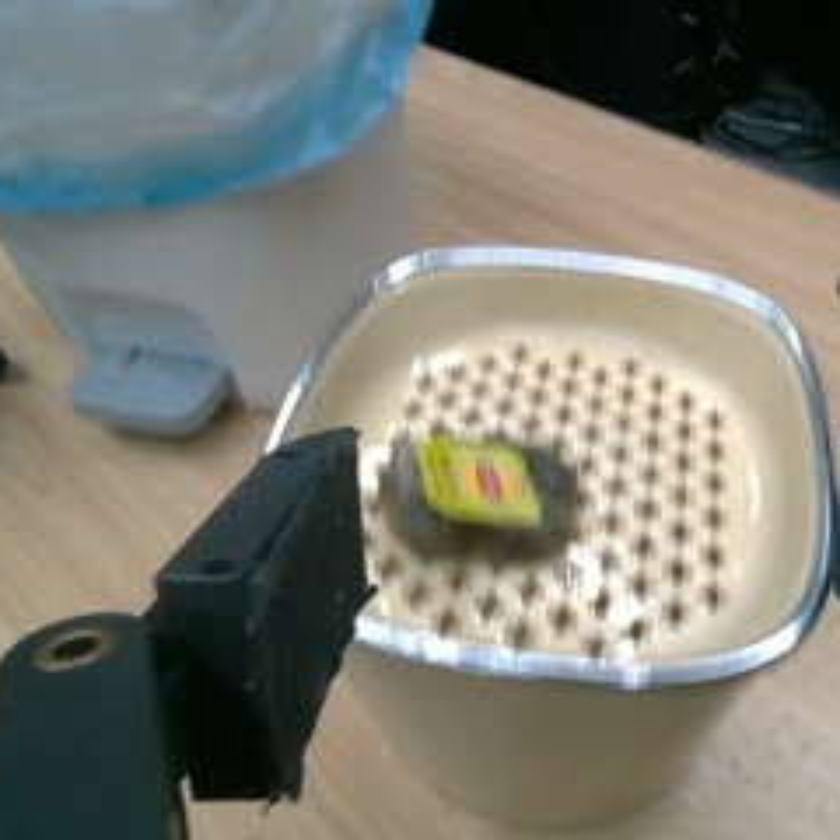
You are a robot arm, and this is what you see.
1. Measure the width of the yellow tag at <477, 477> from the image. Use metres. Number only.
0.03
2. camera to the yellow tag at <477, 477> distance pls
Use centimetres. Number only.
20
